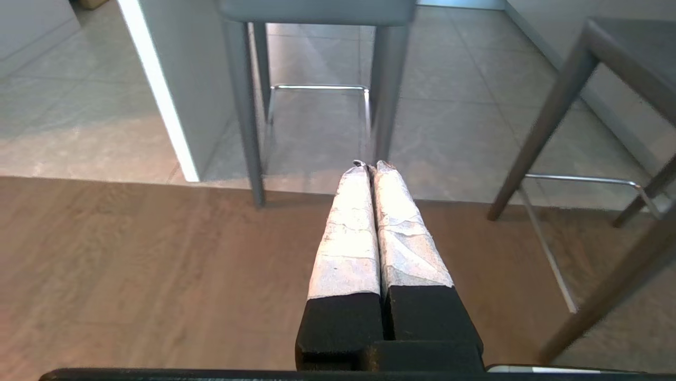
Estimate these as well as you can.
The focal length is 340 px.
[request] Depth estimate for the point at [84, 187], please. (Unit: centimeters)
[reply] 102.3 cm.
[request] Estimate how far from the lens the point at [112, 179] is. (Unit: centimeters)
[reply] 104.8 cm.
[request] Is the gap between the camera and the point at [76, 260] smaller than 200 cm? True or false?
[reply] True.
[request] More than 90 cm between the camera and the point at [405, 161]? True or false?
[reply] True.
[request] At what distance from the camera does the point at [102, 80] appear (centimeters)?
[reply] 145.9 cm.
